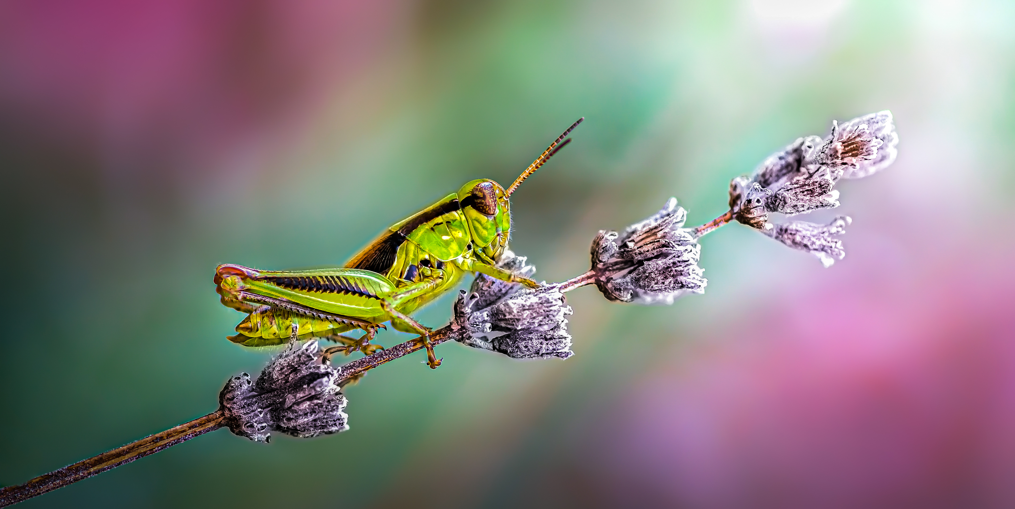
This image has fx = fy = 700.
Can I get the width of the dried flower head @ (813, 181)? Use cm.
approximately 0.8 cm
How far back from the lens is the dried flower head @ (813, 181)? Use cm.
approximately 4.3 cm
The length of the dried flower head @ (813, 181) is what? Use cm.
approximately 1.1 cm
